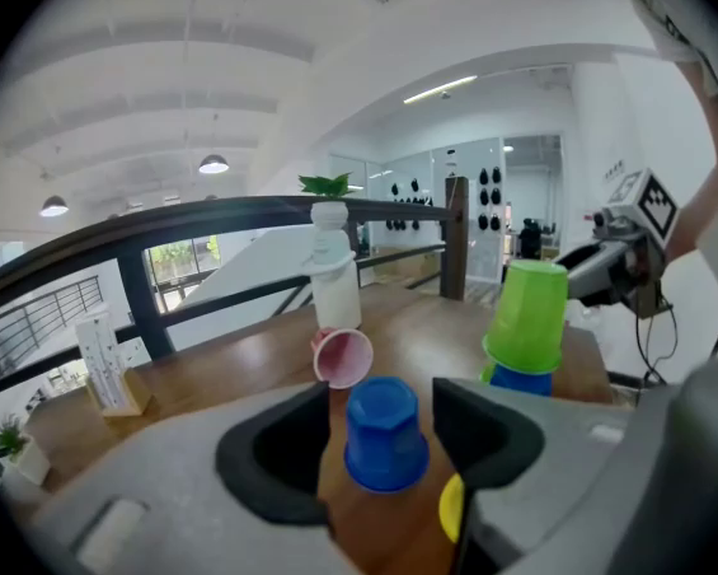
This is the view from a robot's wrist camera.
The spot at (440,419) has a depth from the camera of 7.4 cm.
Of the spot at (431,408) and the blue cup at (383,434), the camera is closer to the blue cup at (383,434).
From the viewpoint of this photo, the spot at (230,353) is 30.9 cm away.
